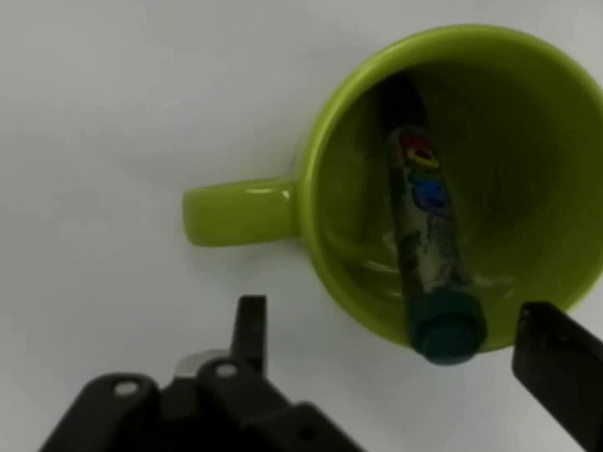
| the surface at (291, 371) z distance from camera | 0.257 meters |
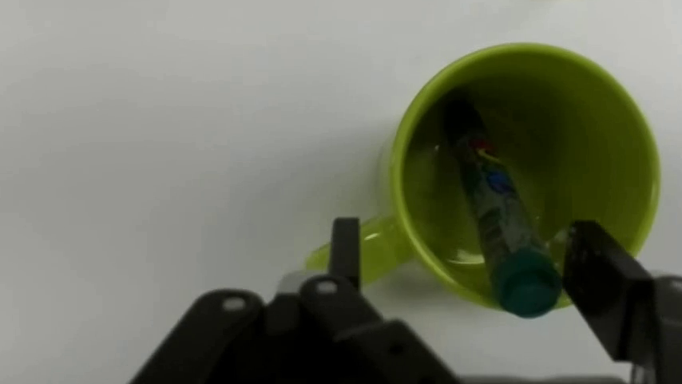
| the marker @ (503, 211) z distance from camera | 0.191 meters |
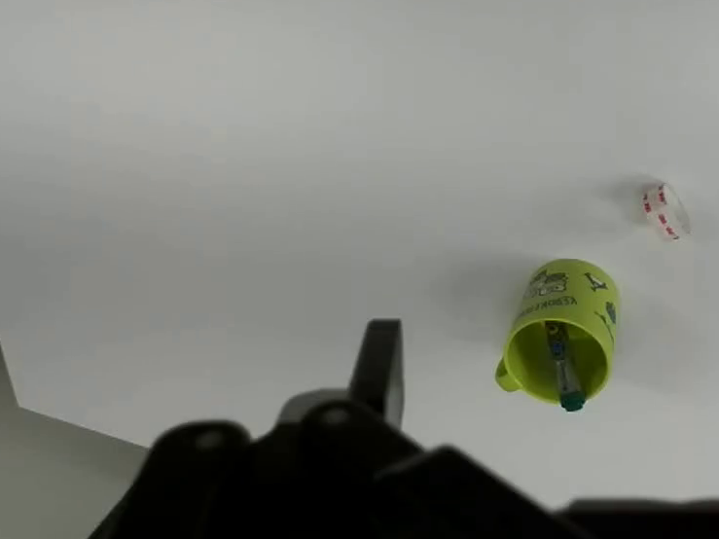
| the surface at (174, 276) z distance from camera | 0.796 meters |
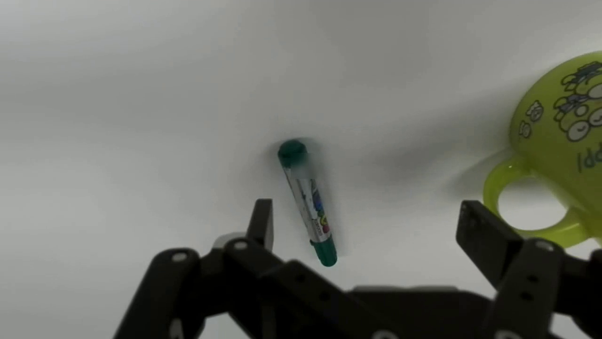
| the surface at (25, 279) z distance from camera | 0.331 meters |
